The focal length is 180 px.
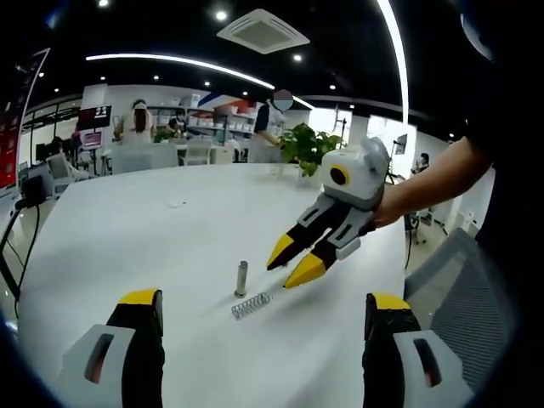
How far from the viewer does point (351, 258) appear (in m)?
0.35

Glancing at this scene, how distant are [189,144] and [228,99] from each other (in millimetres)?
2840

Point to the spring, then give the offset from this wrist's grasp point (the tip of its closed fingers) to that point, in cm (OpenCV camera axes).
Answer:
[252, 304], offset (-2.6, 6.5, 9.9)

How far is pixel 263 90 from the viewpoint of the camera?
15.724 feet

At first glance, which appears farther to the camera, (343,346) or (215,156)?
(215,156)

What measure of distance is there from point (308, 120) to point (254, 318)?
19.337 feet

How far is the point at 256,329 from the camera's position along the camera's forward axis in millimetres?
180

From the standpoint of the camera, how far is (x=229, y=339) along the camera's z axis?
0.16 metres

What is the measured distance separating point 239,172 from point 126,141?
188.6cm

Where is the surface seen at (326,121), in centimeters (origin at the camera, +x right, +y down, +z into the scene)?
(176.6, -276.1, 481.1)

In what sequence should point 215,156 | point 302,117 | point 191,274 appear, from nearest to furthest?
point 191,274 → point 215,156 → point 302,117

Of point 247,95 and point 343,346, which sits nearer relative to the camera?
point 343,346

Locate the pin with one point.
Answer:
(241, 279)

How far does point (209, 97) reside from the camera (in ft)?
13.84

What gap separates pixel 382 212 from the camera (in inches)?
8.00

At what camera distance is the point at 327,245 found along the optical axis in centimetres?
19.1

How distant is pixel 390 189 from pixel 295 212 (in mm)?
346

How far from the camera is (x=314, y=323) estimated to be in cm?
19.5

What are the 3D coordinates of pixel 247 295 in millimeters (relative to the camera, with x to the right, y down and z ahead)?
(-30, 117, 230)
